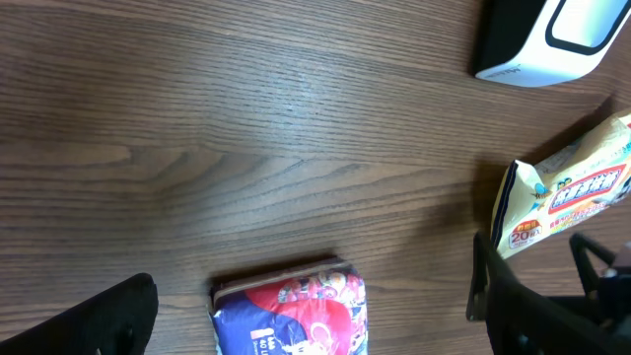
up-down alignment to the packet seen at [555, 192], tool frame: Down: 3.0 inches.
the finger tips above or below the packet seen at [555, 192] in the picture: Below.
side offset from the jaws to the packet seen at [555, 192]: Right: 9.1 inches.
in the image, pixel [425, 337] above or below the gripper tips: Below.
